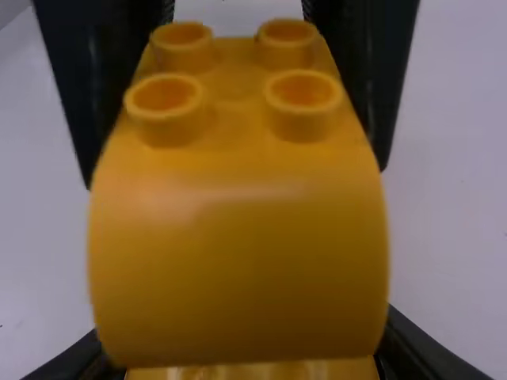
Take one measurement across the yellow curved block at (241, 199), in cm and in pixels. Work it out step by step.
Real size ≈ 3.4 cm
Endpoints: (90, 199), (384, 199)
Size in the image = 384 - 90 = 294 px
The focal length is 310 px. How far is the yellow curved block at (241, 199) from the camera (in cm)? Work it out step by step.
Distance = focal length × real size / size in the image = 310 × 3.4 / 294 = 3.6 cm
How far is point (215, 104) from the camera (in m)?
0.04
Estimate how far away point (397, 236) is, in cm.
11.7
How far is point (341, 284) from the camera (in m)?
0.04
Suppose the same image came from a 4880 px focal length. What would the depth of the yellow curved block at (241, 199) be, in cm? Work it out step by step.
Distance = focal length × real size / size in the image = 4880 × 3.4 / 294 = 56.4 cm
